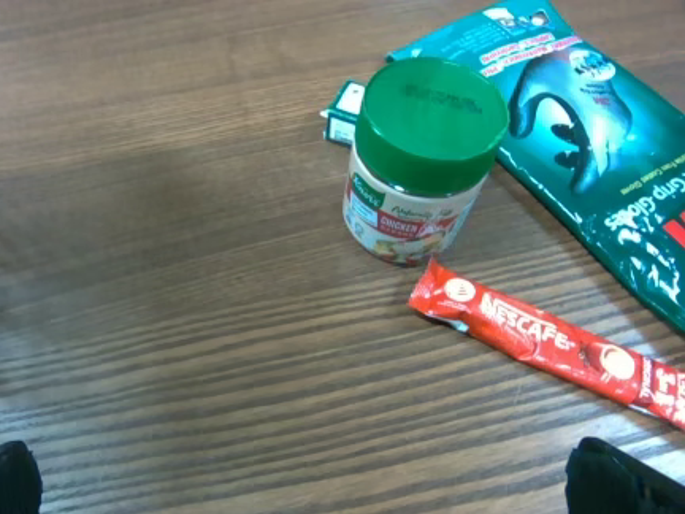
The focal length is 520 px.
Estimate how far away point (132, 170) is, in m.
0.31
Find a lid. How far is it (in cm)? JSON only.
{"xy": [433, 119], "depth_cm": 22.3}
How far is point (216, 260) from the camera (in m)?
0.28
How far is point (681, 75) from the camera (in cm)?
36.8
